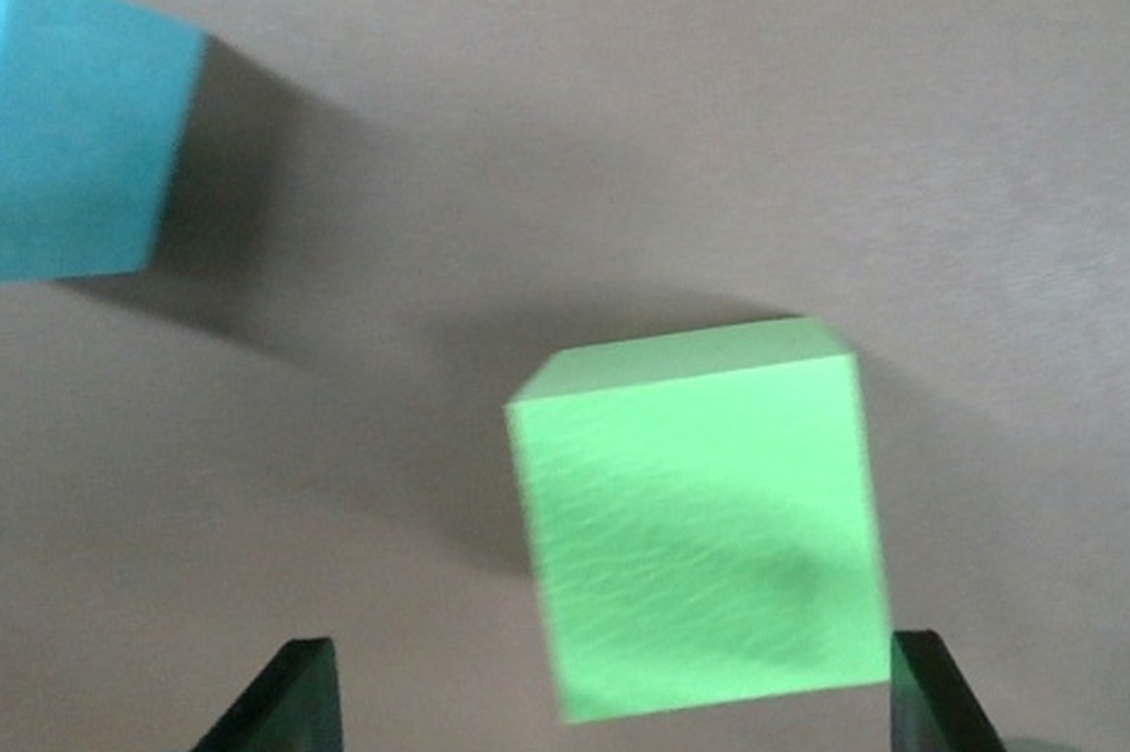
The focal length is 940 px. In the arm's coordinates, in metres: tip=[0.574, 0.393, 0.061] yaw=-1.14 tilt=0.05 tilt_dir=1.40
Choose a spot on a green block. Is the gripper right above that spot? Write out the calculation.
Green block: at (699, 517)
Going straight down, the gripper lands at: (619, 642)
Gap right in the image ≈ 0.014 m
Gap up in the image ≈ 0.022 m
Image right, in the arm's axes = (cos(yaw), sin(yaw)) = (cos(-1.14), sin(-1.14)) = (0.418, -0.909)
Image up, in the arm's axes = (-sin(yaw), cos(yaw)) = (0.909, 0.418)
Move = gap right × image right + gap up × image up = 0.014 × (0.418, -0.909) + 0.022 × (0.909, 0.418) = (0.026, -0.004) m
Target = tip + move = (0.574, 0.393) + (0.026, -0.004) = (0.600, 0.389) m
Distance to move = √(0.026² + (-0.004)²) = 0.026 m
Lined up (within 0.02 m)? 0.026 ≥ 0.02, so no
